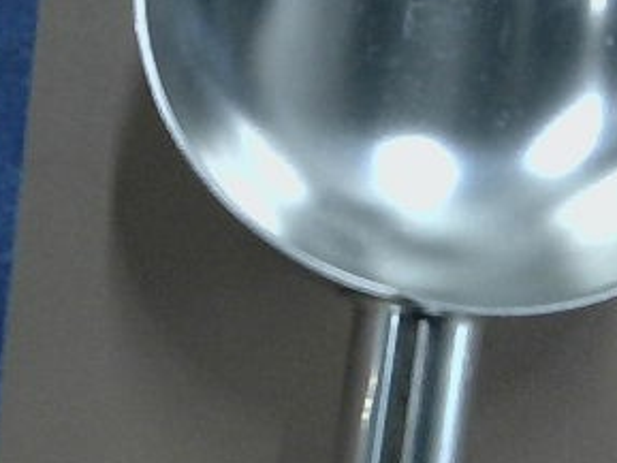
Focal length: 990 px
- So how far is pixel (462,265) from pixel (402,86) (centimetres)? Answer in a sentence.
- The 3D distance between pixel (462,265) and pixel (402,86) comes to 3.2 centimetres.
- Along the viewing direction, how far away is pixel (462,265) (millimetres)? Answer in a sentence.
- Relative to the camera, pixel (462,265) sits at a depth of 152 millimetres.
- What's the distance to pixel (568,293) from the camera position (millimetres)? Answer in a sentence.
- The z-distance from the camera to pixel (568,293) is 149 millimetres.
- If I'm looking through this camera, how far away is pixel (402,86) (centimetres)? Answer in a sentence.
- The depth of pixel (402,86) is 16.3 centimetres.
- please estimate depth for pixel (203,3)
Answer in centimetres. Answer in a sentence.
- The estimated depth of pixel (203,3) from the camera is 15.4 centimetres.
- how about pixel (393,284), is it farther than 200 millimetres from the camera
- no
